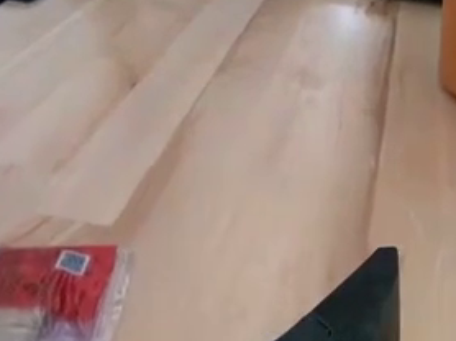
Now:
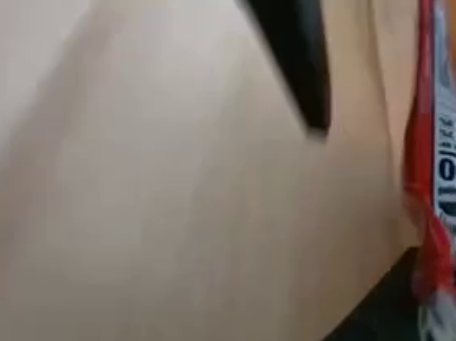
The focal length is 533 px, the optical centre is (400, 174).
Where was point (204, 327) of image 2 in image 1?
[228, 271]
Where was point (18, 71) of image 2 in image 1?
[148, 151]
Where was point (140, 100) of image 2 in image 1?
[211, 158]
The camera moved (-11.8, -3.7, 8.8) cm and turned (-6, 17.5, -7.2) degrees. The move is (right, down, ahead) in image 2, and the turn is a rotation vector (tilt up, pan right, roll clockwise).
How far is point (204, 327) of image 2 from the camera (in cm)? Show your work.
Match in image 1: (228, 271)
Lens distortion: small
Corrected for the turn = (228, 271) rotated by (6, -17.5, 7.2) degrees = (16, 188)
Parallax in x = 16 − 204 = -188 px
Pixels from centre = 16 − 400 = -384 px
Depth = (focal length × move right − pixels from centre × move ahead) / parallax = (533 × (-11.8) − (-384) × 8.8) / (-188) = (-6289.4 − (-3379.2)) / (-188) = -2910.2 / (-188) = 15.5 cm
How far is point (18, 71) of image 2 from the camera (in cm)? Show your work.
Match in image 1: (148, 151)
Lens distortion: too large to triangulate
Estimated depth ≈ 18.4 cm
